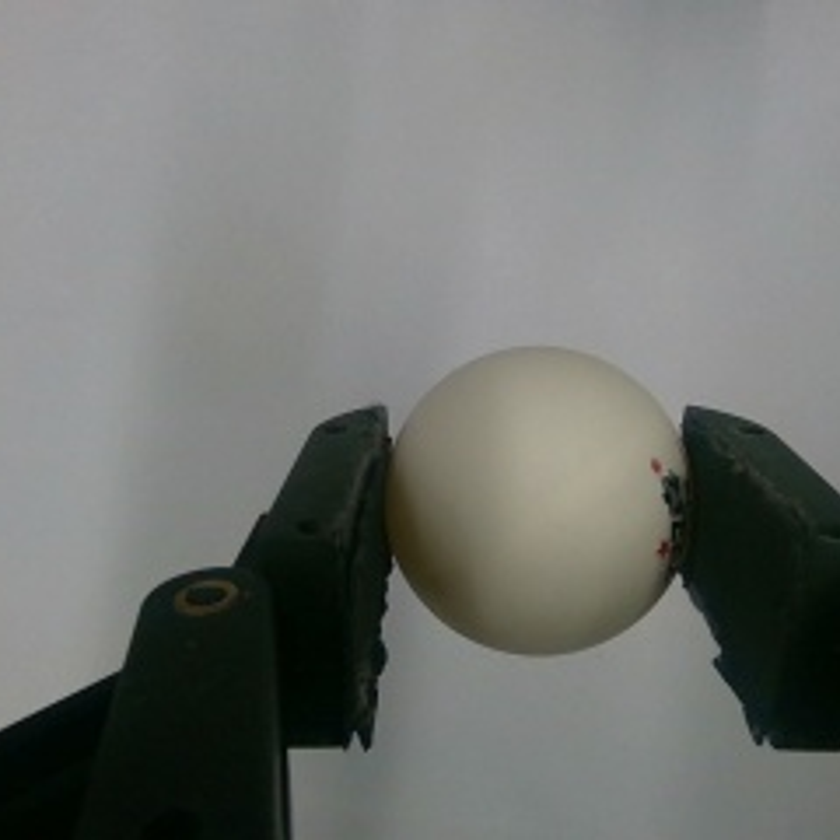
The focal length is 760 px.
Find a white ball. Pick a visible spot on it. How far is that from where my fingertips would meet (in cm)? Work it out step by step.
Where the fingertips would meet: pixel (534, 470), depth ≈ 11.4 cm
White ball: pixel (537, 460), depth ≈ 7.9 cm
Forward = object depth − fingertip depth = 7.9 − 11.4 = -3.5 cm
Right of the fingertips ≈ -0.3 cm
Down from the fingertips ≈ -0.3 cm
Straight-line distance = √(forward² + right² + down²) = √((-3.5)² + (-0.3)² + (-0.3)²) = 3.5 cm
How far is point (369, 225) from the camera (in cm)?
28.7
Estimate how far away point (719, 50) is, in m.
0.276
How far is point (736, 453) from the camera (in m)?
0.078
